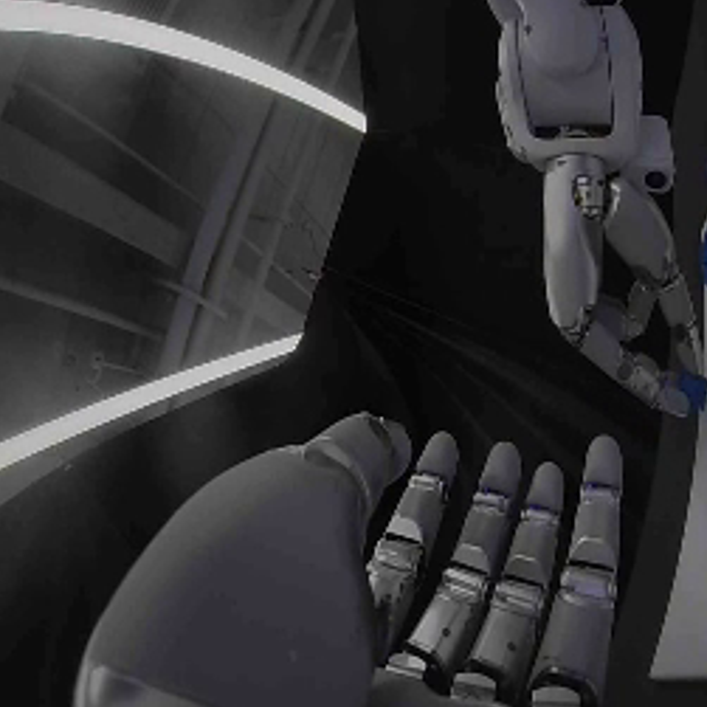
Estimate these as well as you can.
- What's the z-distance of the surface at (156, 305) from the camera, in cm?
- 224.0cm.
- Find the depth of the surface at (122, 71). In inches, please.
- It's about 66.3in away.
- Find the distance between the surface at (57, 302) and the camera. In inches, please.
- Estimated at 65.4in.
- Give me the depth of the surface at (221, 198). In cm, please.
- Estimated at 248.2cm.
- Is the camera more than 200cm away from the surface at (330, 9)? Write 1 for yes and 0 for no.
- 1
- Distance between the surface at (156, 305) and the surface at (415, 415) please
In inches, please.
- Approximately 73.8in.
